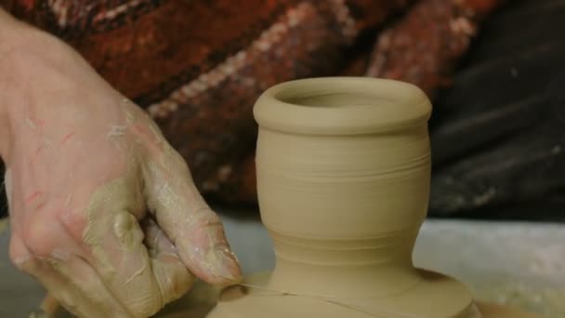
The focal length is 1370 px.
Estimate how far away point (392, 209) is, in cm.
70.0
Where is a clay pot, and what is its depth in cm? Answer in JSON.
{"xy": [343, 180], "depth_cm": 68.8}
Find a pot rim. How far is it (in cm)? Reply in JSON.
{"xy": [342, 116], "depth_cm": 67.9}
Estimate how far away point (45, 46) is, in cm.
79.3
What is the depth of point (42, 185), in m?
0.730
